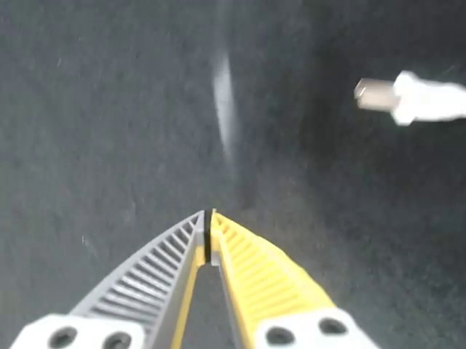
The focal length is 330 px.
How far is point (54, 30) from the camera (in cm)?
20.9
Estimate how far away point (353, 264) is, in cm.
15.0
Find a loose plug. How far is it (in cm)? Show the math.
Location: (415, 98)
Edge pixels: (409, 71), (409, 123)
Size in pixels = 123 - 71 = 52 px
Physical size ≈ 2.2 cm
Depth = focal length · physical size / size in pixels = 330 · 2.2 / 52 = 14.0 cm
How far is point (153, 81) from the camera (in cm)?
18.4
